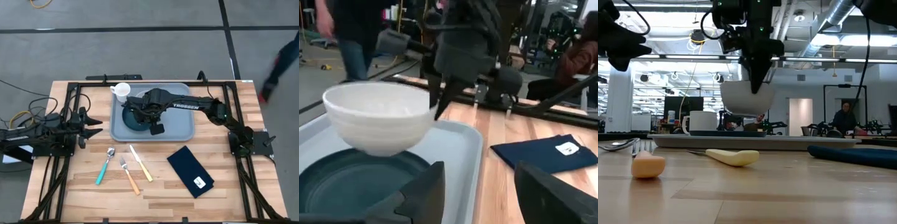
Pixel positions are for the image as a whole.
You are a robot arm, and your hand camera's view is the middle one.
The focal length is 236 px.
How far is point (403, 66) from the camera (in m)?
3.982
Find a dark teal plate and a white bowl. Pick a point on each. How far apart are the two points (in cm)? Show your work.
Dark teal plate: pixel (355, 190), depth ≈ 34.5 cm
White bowl: pixel (379, 117), depth ≈ 25.4 cm
Gap in the image plane ≈ 12.3 cm
Depth gap = 34.5 − 25.4 = 9.1 cm
Distance = √(gap in the image plane² + depth gap²) = √(12.3² + 9.1²) = 15.3 cm
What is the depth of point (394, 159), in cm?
40.7
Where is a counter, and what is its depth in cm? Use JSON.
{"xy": [503, 148], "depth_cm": 53.6}
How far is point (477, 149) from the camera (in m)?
0.500
